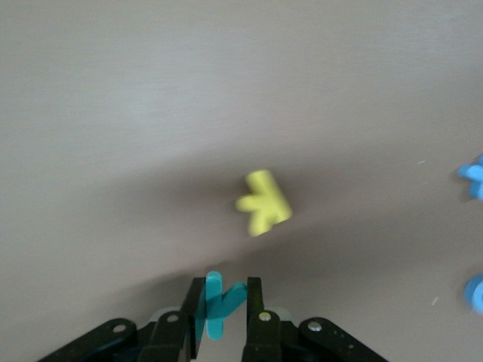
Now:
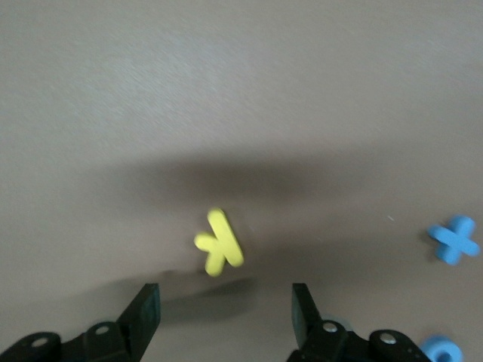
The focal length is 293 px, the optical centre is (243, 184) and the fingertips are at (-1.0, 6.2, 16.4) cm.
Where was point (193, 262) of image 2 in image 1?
[239, 229]
